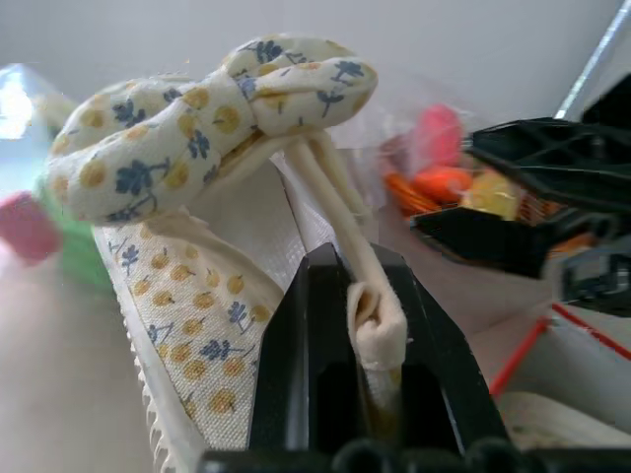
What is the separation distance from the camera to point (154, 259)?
0.378ft

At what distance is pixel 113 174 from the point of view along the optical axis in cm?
6.2

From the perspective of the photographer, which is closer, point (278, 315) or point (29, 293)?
point (278, 315)

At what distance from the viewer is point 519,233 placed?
203 mm

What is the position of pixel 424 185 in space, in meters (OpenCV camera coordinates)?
(0.133, -0.064, 0.472)

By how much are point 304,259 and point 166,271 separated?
5.1 cm

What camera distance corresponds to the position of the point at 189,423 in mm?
88

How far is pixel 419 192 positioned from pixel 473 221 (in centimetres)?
27.5

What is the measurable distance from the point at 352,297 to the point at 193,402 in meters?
0.05

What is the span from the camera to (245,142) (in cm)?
7.3

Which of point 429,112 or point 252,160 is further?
point 429,112

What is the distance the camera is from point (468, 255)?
19.8cm

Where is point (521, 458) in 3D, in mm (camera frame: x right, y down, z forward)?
(25, 27, 46)

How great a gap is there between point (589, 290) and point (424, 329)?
0.509ft

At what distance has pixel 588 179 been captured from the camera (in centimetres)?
12.5

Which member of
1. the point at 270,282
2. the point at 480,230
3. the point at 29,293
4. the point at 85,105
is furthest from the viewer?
the point at 29,293

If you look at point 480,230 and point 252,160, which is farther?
point 480,230

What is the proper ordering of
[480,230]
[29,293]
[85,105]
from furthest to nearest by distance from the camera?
[29,293], [480,230], [85,105]

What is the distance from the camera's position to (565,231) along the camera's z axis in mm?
188

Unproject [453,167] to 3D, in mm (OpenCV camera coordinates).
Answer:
(172, -89, 484)

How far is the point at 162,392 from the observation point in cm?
9.4

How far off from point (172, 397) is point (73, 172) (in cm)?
5.7

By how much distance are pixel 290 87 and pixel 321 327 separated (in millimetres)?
42
